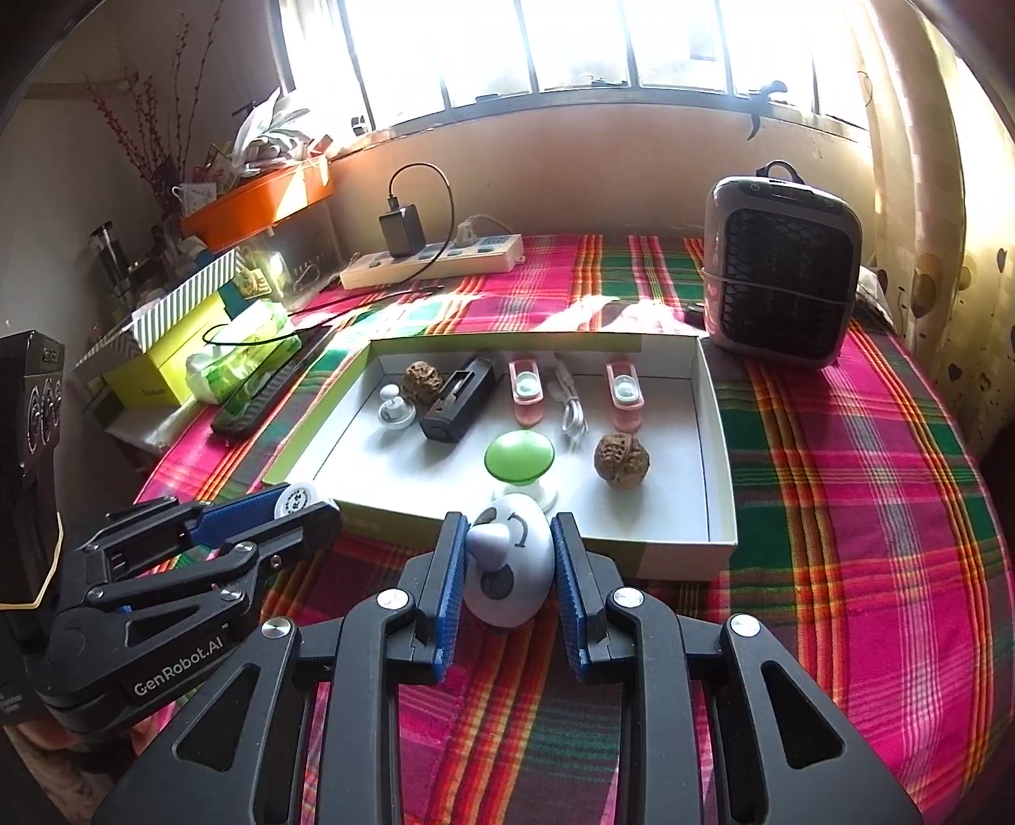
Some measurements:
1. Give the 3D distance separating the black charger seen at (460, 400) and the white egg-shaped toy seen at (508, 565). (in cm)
Around 14.6 cm.
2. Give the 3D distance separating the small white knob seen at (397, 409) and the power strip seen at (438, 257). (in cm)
Around 28.3 cm.
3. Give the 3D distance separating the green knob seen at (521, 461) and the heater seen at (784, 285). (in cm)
Around 20.7 cm.
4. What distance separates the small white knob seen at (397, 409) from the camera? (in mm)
The camera is 247 mm from the small white knob seen at (397, 409).
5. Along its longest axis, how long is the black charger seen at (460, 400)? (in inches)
Somewhere around 2.6 in.
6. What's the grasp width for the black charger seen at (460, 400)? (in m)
I'd say 0.027 m.
